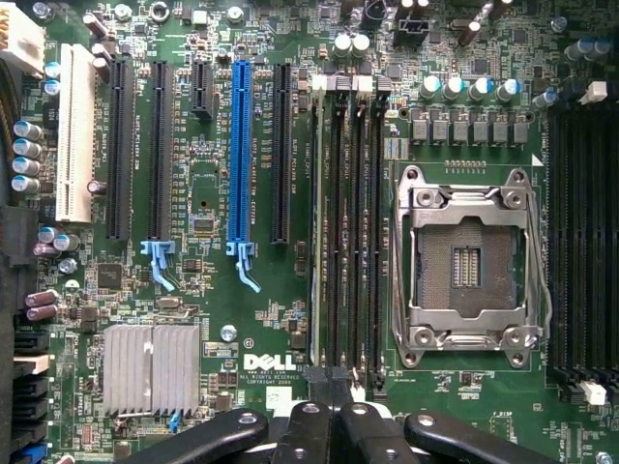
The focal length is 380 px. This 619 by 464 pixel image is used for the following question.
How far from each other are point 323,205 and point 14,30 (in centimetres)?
16.8

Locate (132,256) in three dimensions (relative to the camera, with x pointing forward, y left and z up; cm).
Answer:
(19.5, 9.1, -1.0)

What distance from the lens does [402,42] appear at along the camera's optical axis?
0.651 feet

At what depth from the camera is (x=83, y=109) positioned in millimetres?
188

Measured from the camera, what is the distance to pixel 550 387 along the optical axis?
0.20 meters

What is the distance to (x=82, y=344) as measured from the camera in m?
0.19

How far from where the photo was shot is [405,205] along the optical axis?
0.20 metres

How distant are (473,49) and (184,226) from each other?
0.18 meters

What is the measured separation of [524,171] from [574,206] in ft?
0.10

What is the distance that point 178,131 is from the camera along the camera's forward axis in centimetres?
19.8

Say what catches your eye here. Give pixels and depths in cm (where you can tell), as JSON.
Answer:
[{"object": "ram", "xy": [316, 222]}, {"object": "socket", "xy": [469, 255], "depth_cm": 19.6}]

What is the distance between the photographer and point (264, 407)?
195 mm

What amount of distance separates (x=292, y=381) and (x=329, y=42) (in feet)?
0.58

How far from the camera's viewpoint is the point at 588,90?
187 millimetres

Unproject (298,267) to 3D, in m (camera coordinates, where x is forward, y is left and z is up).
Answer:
(0.196, 0.005, -0.016)
